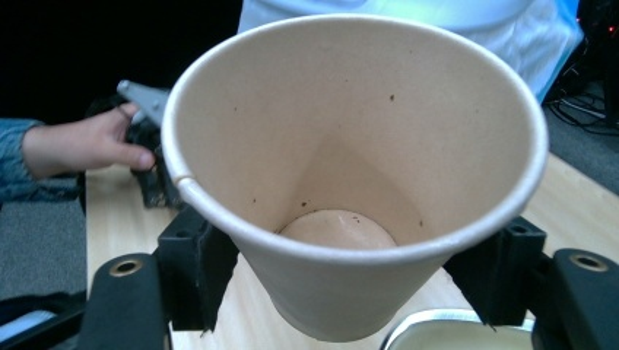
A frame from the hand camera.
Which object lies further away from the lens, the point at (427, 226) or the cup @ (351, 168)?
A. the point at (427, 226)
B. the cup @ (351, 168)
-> B
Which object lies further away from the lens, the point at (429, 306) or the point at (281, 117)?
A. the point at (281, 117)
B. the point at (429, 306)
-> B
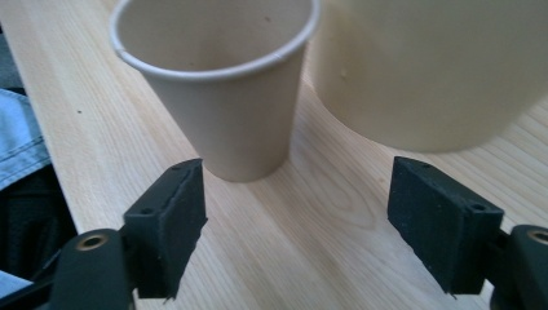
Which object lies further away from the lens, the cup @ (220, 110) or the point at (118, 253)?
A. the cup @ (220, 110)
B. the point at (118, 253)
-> A
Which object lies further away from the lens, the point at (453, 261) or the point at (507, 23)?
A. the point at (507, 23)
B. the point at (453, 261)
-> A
